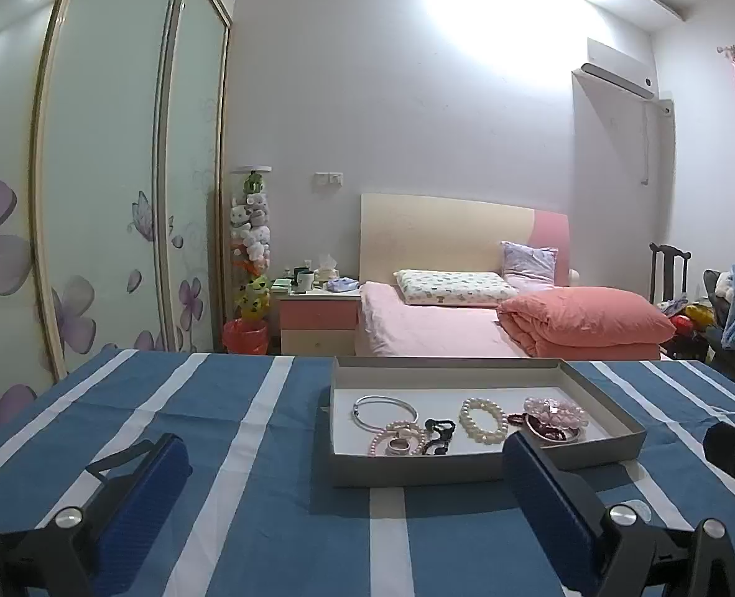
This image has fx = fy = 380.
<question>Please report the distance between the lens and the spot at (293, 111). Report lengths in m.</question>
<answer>2.19 meters</answer>
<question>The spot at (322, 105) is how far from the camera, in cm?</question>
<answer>220 centimeters</answer>
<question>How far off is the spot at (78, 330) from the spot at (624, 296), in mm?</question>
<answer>2063 millimeters</answer>
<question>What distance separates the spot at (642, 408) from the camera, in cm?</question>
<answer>41 centimeters</answer>
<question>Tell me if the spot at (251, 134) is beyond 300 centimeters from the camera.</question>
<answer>No</answer>
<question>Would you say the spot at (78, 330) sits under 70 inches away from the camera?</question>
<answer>Yes</answer>
